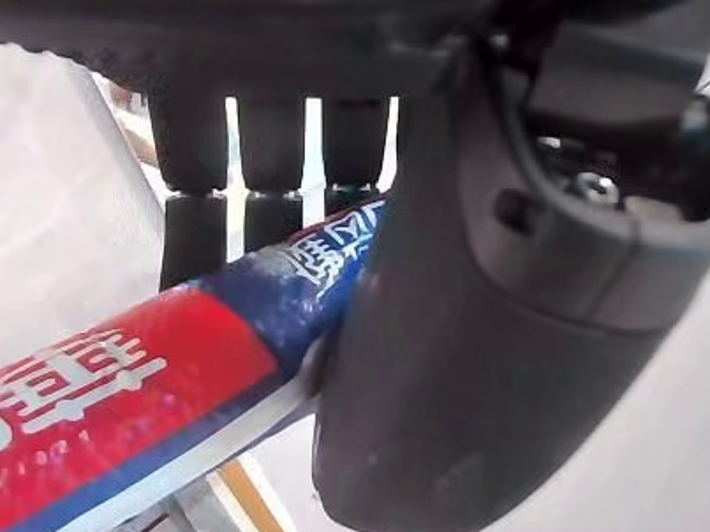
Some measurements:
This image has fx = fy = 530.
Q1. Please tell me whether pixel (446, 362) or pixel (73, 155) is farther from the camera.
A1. pixel (73, 155)

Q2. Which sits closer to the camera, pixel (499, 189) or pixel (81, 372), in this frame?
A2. pixel (499, 189)

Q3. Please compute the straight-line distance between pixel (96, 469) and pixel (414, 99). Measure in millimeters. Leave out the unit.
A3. 68

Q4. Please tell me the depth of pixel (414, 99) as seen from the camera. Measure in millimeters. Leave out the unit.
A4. 63

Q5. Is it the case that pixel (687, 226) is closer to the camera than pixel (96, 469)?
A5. Yes.

